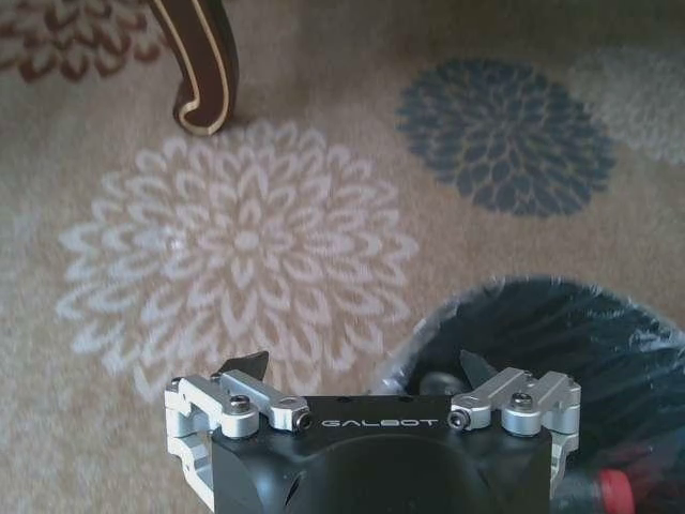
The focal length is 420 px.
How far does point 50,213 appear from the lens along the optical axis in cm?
54.2

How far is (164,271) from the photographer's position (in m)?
0.518

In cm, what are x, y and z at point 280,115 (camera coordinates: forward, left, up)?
(67.1, 10.0, 23.6)

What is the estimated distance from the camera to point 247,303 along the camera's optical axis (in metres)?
0.509

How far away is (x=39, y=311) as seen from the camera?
18.81 inches

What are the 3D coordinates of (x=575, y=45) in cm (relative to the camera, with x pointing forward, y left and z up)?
(85.3, -47.2, 44.4)

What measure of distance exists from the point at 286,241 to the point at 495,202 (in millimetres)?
315

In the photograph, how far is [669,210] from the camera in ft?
2.147

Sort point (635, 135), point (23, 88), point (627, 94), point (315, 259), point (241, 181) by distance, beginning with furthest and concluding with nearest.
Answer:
1. point (627, 94)
2. point (635, 135)
3. point (23, 88)
4. point (241, 181)
5. point (315, 259)

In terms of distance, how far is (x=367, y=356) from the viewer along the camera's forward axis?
0.494 metres

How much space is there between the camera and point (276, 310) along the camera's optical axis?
1.671 ft

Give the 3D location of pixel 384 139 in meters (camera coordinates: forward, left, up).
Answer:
(0.668, -0.065, 0.195)

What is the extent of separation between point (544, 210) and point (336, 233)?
12.54 inches

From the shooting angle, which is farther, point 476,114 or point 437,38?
point 437,38

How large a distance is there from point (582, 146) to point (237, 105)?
1.899ft

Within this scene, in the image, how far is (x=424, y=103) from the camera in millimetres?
720

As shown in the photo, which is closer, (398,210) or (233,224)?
(233,224)

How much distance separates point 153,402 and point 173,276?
0.149 metres

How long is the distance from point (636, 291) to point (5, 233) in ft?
2.722

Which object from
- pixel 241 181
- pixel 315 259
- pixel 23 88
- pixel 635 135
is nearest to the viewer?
pixel 315 259

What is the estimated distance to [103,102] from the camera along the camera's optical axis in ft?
2.115

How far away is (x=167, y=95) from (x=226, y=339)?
1.390 feet

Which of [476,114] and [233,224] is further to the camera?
[476,114]
